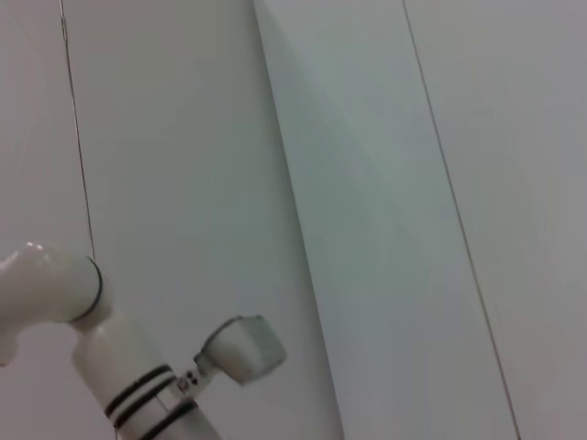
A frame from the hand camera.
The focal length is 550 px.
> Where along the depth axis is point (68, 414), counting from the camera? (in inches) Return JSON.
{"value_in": 32.6}
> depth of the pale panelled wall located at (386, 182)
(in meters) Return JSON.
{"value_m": 0.767}
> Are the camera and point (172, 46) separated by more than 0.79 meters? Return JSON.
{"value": true}
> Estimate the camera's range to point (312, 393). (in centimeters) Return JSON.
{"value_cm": 98.7}
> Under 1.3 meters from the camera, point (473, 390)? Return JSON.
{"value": true}
